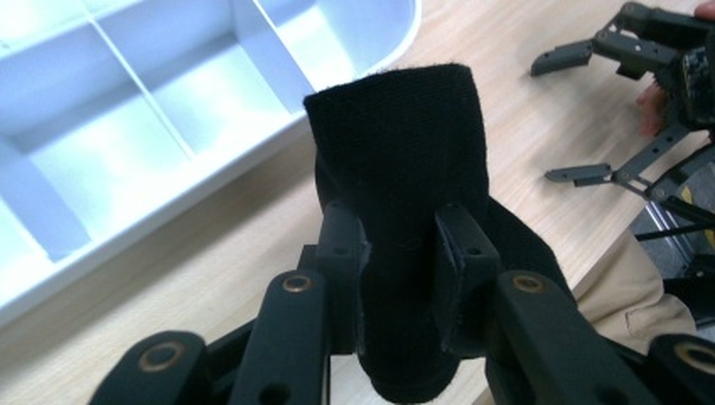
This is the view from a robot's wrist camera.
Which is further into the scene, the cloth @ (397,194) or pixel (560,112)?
pixel (560,112)
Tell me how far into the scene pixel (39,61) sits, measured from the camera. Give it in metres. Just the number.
0.143
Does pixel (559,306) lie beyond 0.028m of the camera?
yes
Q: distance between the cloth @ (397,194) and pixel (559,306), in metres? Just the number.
0.041
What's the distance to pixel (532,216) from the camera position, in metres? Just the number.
0.274
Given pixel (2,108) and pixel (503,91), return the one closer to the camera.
pixel (2,108)
